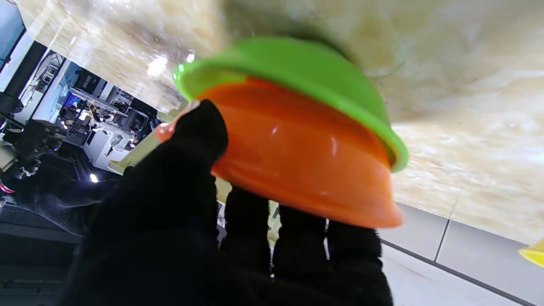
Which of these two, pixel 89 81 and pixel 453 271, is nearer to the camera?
pixel 453 271

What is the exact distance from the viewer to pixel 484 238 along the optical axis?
0.439 metres

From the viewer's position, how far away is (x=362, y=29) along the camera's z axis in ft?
0.433

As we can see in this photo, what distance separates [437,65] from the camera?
13.2cm

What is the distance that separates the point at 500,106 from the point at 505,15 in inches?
2.74

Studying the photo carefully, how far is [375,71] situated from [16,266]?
419.5cm

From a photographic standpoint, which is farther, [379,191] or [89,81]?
[89,81]

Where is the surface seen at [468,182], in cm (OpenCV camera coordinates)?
(24.2, 2.8, 26.4)

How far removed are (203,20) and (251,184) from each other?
6.49 inches

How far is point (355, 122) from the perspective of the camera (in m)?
0.113

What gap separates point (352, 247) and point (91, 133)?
541.8 cm

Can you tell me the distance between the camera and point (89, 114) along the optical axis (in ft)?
14.044

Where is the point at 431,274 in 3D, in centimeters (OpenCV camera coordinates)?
(35.2, 23.6, 46.6)

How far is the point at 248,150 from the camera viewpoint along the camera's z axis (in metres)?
0.106

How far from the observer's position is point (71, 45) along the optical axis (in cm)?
51.6

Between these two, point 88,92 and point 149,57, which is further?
point 88,92

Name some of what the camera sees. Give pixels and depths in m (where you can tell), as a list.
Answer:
- green bowl (297, 63)
- orange bowl (297, 157): 0.105 m

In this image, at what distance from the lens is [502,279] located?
40.6cm
